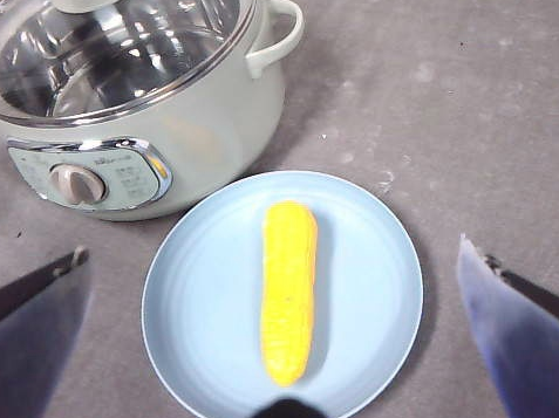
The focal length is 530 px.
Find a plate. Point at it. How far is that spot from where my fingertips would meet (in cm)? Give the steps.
Where the fingertips would meet: pixel (279, 262), depth ≈ 13.4 cm
Plate: pixel (365, 292), depth ≈ 37.8 cm
Ahead = object depth - fingertip depth = 37.8 - 13.4 = 24.4 cm
Right of the fingertips ≈ 6.1 cm
Down from the fingertips ≈ 6.8 cm
Total distance = sqrt(ahead^2 + right^2 + down^2) = sqrt(24.4^2 + 6.1^2 + 6.8^2) = 26.1 cm
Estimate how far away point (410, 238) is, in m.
0.406
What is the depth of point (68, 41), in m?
0.499
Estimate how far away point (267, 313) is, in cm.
35.1
